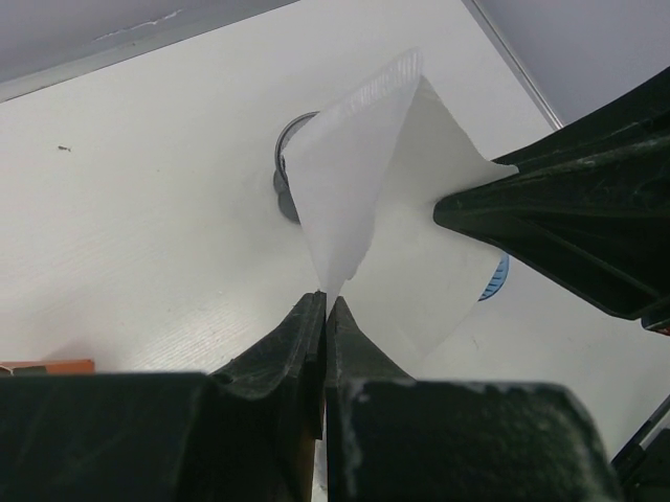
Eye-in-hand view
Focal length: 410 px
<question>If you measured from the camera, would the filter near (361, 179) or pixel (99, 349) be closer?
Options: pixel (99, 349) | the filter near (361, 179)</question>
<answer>the filter near (361, 179)</answer>
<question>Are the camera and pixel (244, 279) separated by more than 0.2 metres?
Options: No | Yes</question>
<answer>Yes</answer>
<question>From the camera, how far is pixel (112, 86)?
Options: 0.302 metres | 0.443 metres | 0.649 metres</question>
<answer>0.443 metres</answer>
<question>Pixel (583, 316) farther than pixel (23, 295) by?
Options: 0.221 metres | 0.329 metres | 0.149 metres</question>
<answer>0.149 metres</answer>
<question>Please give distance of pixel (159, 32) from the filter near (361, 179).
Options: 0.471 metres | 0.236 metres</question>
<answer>0.471 metres</answer>
